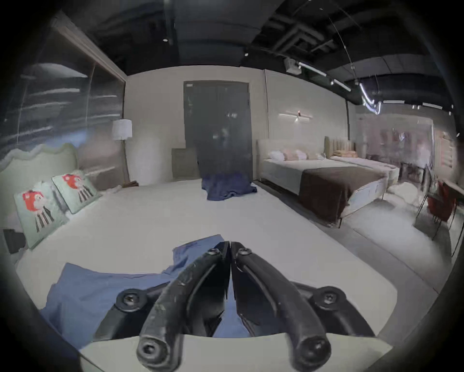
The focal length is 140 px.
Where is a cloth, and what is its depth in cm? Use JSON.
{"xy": [220, 186], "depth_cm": 93.8}
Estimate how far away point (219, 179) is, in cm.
112.7
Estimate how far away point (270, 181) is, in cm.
275.1
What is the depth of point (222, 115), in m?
2.687
